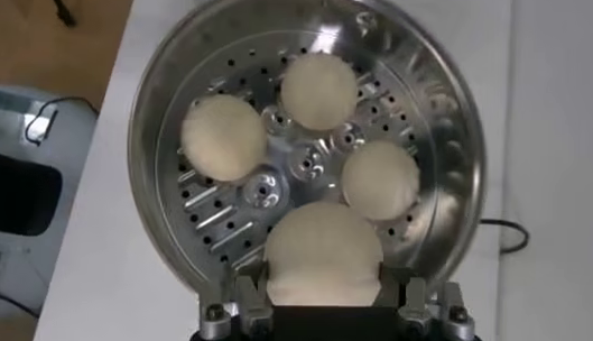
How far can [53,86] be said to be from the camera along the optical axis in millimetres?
1231

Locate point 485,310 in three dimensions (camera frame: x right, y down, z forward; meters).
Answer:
(0.273, 0.201, 0.511)

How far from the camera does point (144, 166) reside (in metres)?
0.287

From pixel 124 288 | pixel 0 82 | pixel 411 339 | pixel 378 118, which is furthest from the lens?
pixel 0 82

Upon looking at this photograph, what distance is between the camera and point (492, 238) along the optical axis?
0.535 m

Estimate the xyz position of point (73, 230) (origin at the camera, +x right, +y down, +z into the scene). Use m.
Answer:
(-0.273, 0.074, 0.452)

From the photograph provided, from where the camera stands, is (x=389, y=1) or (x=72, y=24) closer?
(x=389, y=1)

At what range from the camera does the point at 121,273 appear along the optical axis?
448 mm

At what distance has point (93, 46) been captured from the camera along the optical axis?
4.205 ft

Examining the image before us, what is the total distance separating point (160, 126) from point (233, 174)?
0.259 ft

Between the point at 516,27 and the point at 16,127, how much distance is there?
119.3cm

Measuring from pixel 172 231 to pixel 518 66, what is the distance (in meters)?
0.575

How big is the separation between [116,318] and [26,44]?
1214 mm

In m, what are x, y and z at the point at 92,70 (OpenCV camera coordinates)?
(-0.688, -0.337, 1.264)

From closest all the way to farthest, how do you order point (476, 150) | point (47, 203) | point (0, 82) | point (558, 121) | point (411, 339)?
1. point (411, 339)
2. point (476, 150)
3. point (558, 121)
4. point (47, 203)
5. point (0, 82)

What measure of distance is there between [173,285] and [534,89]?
23.72 inches

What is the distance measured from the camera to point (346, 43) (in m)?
0.389

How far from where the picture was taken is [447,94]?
339mm

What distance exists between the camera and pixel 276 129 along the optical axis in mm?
363

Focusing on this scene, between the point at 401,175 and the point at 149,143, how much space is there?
0.216m

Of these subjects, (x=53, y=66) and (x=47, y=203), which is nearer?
(x=47, y=203)

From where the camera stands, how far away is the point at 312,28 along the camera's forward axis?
1.249 ft

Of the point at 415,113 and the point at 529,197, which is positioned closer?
the point at 415,113
